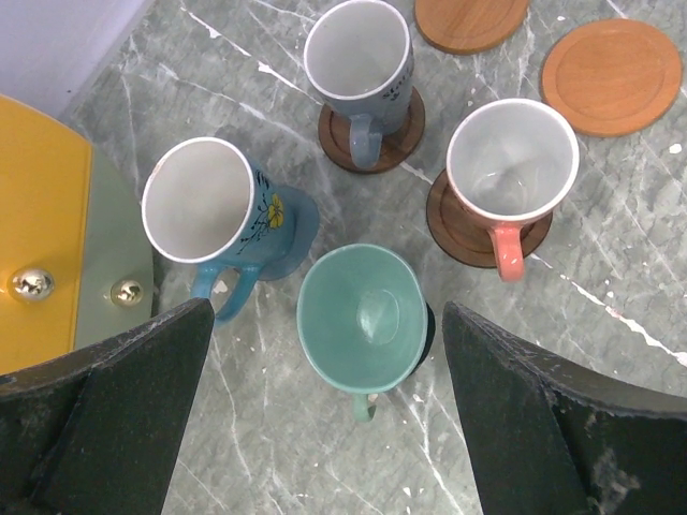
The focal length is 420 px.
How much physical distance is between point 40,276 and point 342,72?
0.237 metres

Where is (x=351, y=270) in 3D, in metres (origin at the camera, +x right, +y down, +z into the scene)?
(0.006, 0.008, 0.301)

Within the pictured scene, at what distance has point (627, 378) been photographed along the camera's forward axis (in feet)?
0.915

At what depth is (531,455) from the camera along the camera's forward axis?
0.285ft

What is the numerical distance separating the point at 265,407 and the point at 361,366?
104 mm

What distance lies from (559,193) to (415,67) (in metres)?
0.189

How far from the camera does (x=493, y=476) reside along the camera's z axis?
10.7 centimetres

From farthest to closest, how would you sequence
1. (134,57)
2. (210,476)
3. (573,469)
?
(134,57) > (210,476) > (573,469)

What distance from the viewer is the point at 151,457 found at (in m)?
0.110

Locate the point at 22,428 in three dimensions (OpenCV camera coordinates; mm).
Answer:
(-51, 27, 66)

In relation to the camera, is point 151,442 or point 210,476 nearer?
point 151,442

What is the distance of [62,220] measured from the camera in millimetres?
278

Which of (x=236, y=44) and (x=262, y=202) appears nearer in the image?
(x=262, y=202)

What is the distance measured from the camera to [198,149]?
0.904ft

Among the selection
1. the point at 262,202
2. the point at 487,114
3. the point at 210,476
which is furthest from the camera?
the point at 210,476

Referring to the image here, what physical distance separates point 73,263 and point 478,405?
28.1 centimetres

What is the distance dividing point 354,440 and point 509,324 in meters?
0.146

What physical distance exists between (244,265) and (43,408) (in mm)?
236

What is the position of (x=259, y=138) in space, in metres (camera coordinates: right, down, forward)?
(-0.076, -0.110, 0.381)

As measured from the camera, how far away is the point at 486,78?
33.3 centimetres

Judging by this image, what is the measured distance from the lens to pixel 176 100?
413 millimetres

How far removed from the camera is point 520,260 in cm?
23.7
